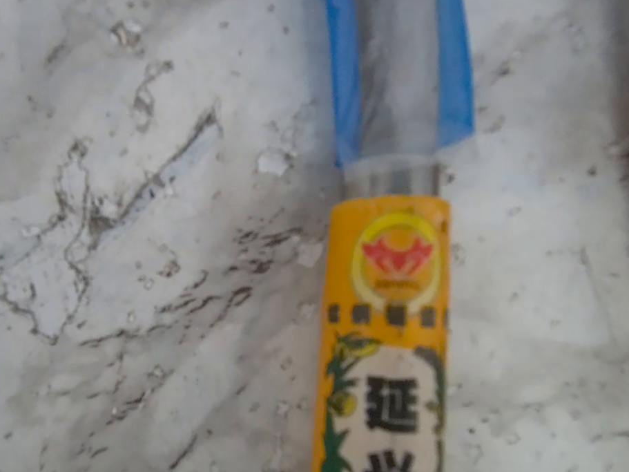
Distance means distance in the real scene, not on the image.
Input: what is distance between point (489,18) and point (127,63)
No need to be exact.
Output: 0.07 metres.
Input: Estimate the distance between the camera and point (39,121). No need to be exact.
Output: 0.09 metres.
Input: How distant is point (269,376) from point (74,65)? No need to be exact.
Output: 0.07 metres.
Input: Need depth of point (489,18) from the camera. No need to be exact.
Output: 0.11 metres.
